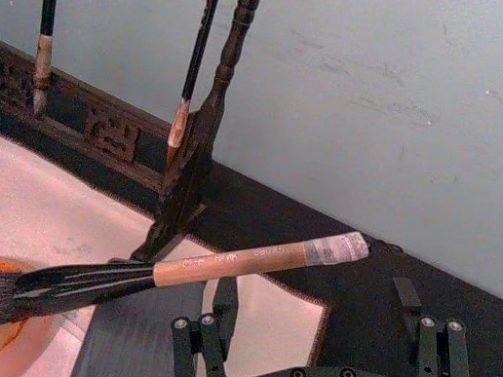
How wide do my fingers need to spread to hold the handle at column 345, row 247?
Around 1.2 centimeters
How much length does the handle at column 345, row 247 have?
Around 11.2 centimeters
